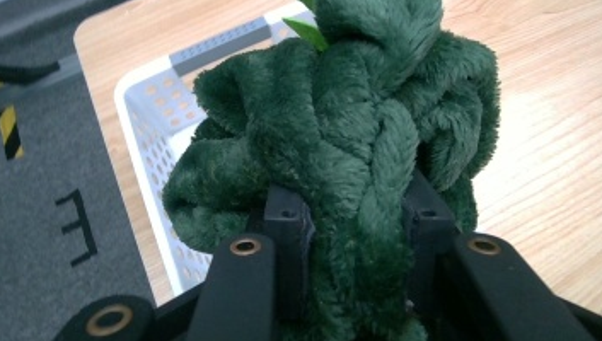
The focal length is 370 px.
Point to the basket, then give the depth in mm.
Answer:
(147,106), 292 mm

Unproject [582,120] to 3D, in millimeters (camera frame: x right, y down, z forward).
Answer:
(239, -43, 310)

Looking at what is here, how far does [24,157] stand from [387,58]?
1.26m

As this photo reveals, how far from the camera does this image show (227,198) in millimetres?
99

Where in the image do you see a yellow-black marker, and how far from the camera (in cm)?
(9,130), 108.8 cm

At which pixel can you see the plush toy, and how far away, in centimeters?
(343, 125), 7.5 centimeters

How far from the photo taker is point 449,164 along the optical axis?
0.10 metres

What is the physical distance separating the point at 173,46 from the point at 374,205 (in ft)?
1.19

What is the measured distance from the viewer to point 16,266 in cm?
93.7

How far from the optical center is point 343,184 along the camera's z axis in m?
0.07

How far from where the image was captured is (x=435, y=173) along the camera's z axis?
0.10 metres

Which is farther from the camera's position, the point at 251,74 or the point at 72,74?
the point at 72,74

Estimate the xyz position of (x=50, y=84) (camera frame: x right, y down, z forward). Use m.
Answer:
(-0.771, -0.265, 1.135)

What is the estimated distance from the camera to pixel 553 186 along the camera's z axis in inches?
11.46

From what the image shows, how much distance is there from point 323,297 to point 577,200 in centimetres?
29.8

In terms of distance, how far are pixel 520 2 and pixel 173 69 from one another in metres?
0.34

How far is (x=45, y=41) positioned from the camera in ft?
3.93

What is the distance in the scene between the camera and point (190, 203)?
0.393ft

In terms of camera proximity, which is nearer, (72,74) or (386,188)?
(386,188)

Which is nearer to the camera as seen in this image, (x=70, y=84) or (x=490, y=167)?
(x=490, y=167)
